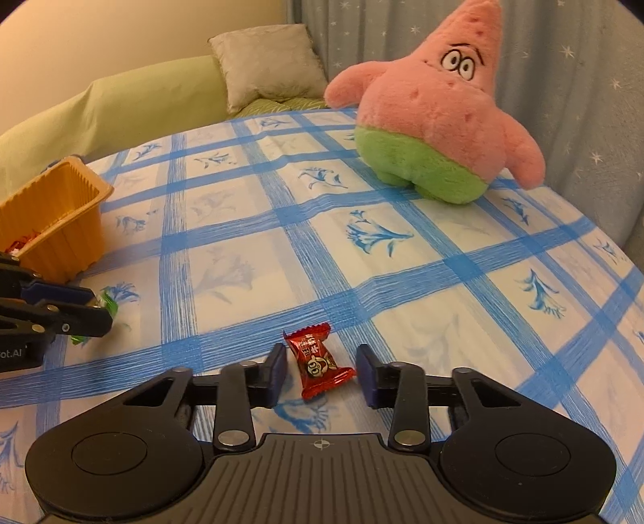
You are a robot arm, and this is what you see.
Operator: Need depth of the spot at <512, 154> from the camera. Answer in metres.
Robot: 0.234
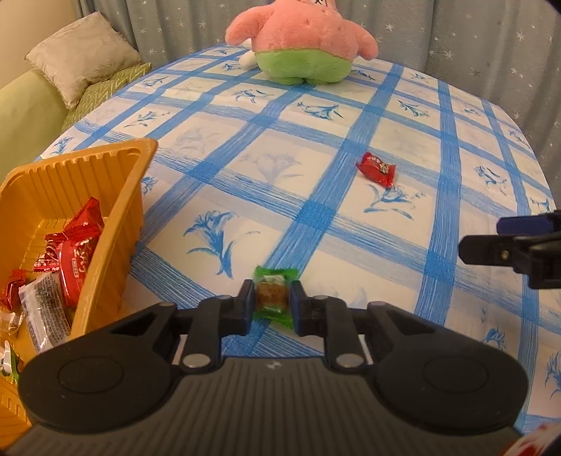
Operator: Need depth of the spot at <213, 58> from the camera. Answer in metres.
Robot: 0.507
